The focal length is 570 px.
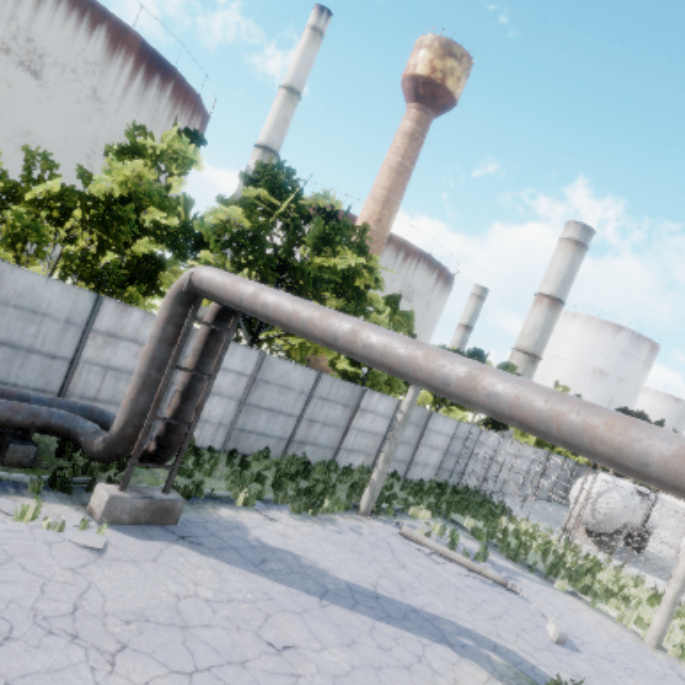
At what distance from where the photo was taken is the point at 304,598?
11056 millimetres

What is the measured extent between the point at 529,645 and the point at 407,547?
4.78 metres

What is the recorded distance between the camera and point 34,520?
1007 cm

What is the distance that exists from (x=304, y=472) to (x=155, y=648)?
41.5ft

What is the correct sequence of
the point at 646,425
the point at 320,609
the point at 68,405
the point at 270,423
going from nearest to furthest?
the point at 646,425 → the point at 320,609 → the point at 68,405 → the point at 270,423

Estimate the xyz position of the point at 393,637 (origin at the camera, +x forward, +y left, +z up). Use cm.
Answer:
(1084, -101, -587)

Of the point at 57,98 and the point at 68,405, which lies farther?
the point at 57,98

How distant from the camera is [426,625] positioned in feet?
39.4

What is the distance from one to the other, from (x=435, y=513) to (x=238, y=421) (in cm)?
884

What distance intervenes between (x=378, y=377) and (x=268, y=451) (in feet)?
39.5

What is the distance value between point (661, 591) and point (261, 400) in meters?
19.6

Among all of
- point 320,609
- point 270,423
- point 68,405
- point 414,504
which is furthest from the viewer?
point 414,504

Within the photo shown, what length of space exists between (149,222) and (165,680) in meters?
17.0

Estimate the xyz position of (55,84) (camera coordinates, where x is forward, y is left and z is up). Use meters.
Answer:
(68.24, 32.49, 29.12)

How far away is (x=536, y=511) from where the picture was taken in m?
35.0

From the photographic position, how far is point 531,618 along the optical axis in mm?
15100

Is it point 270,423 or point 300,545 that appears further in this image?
point 270,423

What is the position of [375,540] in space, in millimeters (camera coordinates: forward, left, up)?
(16556, -1000, -5944)

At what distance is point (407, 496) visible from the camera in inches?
968

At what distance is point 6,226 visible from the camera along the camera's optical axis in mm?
15895

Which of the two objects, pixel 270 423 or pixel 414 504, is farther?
pixel 414 504

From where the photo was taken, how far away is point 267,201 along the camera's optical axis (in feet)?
70.7

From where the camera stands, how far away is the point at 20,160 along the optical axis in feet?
222
